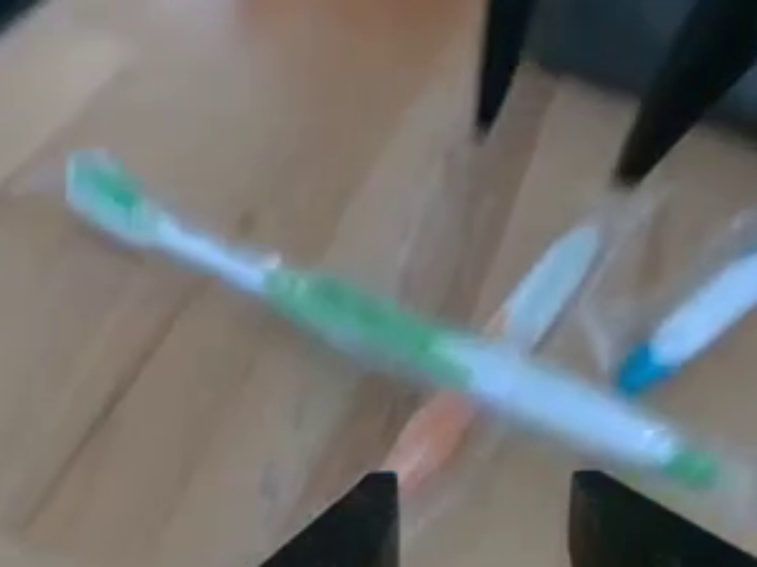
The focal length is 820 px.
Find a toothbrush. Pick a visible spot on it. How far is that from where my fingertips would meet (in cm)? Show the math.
Where the fingertips would meet: at (484, 504), depth ≈ 10.9 cm
Toothbrush: at (365, 325), depth ≈ 20.4 cm
Ahead = object depth − fingertip depth = 20.4 − 10.9 = 9.5 cm
Right of the fingertips ≈ -2.0 cm
Down from the fingertips ≈ -2.9 cm
Total distance = √(ahead² + right² + down²) = √(9.5² + (-2.0)² + (-2.9)²) = 10.1 cm
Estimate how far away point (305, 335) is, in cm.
21.3
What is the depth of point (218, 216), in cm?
23.6
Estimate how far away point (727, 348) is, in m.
0.229
